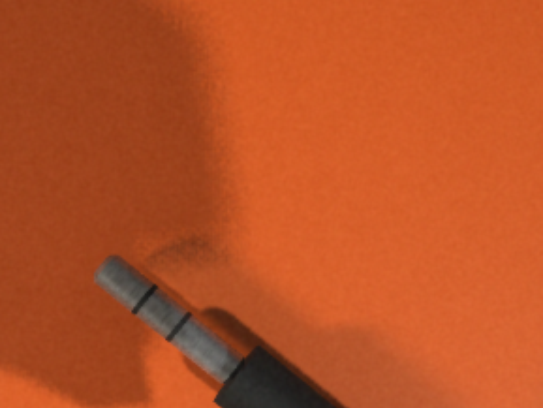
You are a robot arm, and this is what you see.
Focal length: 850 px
Q: Compute the depth of the plug at pixel x=273, y=403 in camera coordinates. In millimetres, please. Leave out the unit.
A: 142
Q: Quick one: depth of pixel x=38, y=46 in millimetres? Leave out the unit.
A: 157
Q: Checking: how far is pixel x=119, y=243 from my camera right now in millimetres? Leave out the unit.
A: 155
Q: Depth reading at pixel x=173, y=12 in millimetres? Leave out the unit.
A: 159
Q: Tell me the distance from the viewpoint to pixel x=297, y=2. In millimetres, please. Leave out the unit.
A: 160
Q: Determine whether pixel x=279, y=230 is located at a distance greater than 90 mm from the camera. Write 1 for yes and 0 for no.
A: 1
Q: What distance is there between pixel x=173, y=12 and the plug at pixel x=273, y=403 in millimetres? Leave out the unit.
A: 72
Q: From pixel x=279, y=230, how far is pixel x=297, y=2 in millimetres? Leave out the unit.
A: 41
